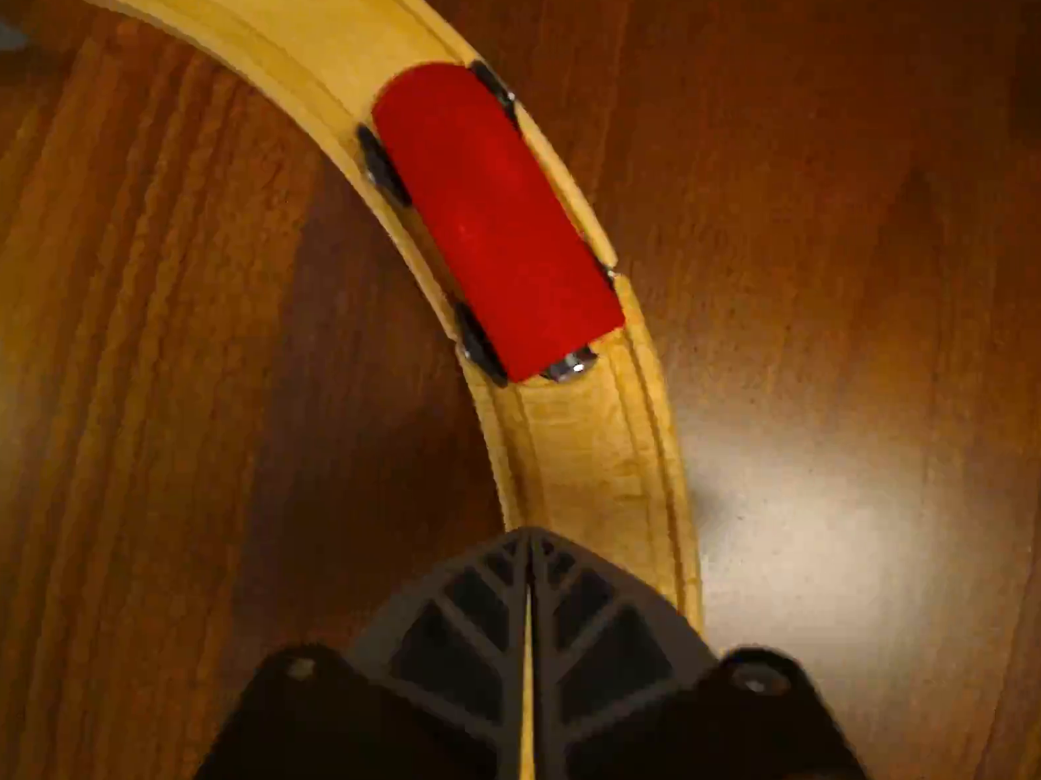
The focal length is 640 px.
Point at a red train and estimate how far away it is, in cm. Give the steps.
Location: (448, 155)
Edges: (438, 251), (553, 189)
Size in pixels = sqrt((553 - 438)^2 + (251 - 189)^2) = 131 px
Real size ≈ 2.5 cm
Distance = focal length * real size / size in pixels = 640 * 2.5 / 131 = 12.2 cm
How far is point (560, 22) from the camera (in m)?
0.151
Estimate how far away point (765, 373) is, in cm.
14.7
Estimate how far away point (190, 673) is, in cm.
14.7
